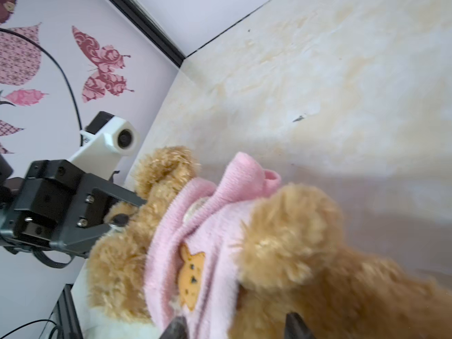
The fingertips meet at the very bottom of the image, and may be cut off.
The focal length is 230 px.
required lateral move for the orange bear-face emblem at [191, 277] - Left
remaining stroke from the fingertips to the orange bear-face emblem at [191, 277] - 0.037 meters
